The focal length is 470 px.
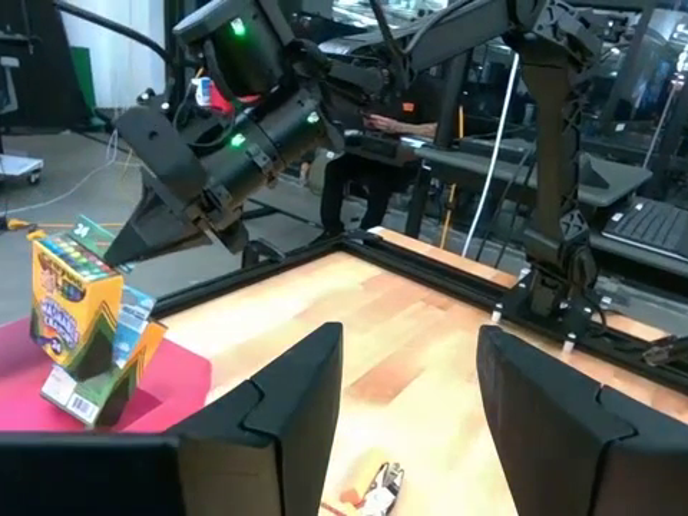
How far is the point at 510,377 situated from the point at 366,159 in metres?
2.660

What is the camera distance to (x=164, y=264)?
2764mm

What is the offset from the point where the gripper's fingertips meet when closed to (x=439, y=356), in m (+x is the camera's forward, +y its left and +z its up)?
(0.485, -0.108, -0.107)

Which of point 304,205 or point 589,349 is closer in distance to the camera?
point 589,349

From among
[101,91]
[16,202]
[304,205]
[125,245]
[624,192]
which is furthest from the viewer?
[101,91]

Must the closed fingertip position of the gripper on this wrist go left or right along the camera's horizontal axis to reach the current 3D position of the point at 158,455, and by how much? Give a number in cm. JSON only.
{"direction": "left", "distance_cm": 2.9}

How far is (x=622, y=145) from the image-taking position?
299.8cm

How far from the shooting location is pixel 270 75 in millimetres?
342

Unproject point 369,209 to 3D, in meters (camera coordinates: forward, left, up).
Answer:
(2.735, -0.150, 0.282)

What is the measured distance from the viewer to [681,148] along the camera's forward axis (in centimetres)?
299.4

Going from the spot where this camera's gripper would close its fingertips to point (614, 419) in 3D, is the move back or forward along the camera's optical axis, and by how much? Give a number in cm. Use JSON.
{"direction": "back", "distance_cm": 4.8}

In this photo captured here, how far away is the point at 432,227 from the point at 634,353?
2.162 meters

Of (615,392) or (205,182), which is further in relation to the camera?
(205,182)

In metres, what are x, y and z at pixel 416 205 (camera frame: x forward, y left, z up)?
(2.467, -0.388, 0.279)

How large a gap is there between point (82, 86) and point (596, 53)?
15.943 ft

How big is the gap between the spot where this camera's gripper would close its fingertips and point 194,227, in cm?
28.3

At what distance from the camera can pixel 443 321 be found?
675mm

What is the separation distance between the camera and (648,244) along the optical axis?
0.903 m

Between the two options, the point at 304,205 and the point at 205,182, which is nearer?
the point at 205,182

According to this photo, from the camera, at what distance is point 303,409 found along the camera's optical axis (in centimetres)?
6.8

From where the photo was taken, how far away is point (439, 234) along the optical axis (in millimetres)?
2730

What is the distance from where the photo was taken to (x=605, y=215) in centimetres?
100.1

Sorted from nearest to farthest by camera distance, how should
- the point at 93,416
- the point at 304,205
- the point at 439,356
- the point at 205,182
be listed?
the point at 205,182
the point at 93,416
the point at 439,356
the point at 304,205

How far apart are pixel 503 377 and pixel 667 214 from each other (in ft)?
4.355

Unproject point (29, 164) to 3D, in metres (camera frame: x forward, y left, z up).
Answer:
(3.115, 2.057, 0.614)

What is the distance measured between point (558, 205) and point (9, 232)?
3.180m

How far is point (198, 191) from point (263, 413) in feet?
0.918
